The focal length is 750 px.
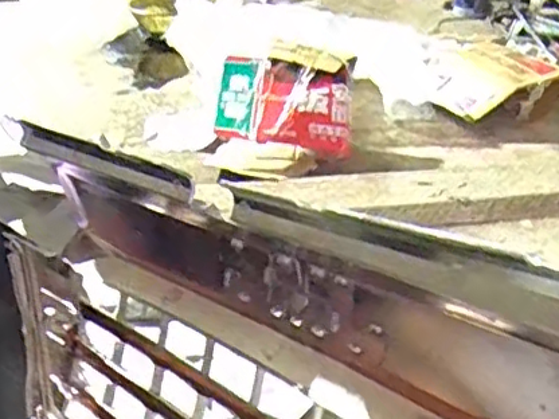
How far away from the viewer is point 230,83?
1942mm

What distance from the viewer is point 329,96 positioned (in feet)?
6.284

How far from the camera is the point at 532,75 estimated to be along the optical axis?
2.103m

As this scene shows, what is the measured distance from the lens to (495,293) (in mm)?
401

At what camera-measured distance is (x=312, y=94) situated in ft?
6.238

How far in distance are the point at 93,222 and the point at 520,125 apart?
1.381m

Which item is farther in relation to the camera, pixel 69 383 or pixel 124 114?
pixel 124 114

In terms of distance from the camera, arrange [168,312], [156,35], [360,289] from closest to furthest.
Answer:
[360,289] → [168,312] → [156,35]

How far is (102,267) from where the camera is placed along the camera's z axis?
973 millimetres

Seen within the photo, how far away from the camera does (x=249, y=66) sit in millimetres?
1956

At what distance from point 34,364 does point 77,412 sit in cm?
13.2

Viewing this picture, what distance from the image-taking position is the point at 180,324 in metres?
0.843

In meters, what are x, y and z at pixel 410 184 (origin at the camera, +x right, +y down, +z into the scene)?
(0.303, -0.058, 1.734)

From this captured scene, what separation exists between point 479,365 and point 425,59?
6.279 ft

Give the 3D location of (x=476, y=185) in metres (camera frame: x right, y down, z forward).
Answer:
(0.463, -0.055, 1.754)

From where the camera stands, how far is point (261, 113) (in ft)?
6.260

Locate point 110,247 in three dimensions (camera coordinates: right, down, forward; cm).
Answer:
(-22.1, 5.0, 99.8)

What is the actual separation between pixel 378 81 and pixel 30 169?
1053 mm

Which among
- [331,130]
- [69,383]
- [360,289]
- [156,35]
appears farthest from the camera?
[156,35]

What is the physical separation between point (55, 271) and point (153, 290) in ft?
0.741

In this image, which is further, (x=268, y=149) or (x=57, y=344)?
(x=268, y=149)

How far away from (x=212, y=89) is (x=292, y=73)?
42.4 centimetres

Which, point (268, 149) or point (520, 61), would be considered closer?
point (268, 149)
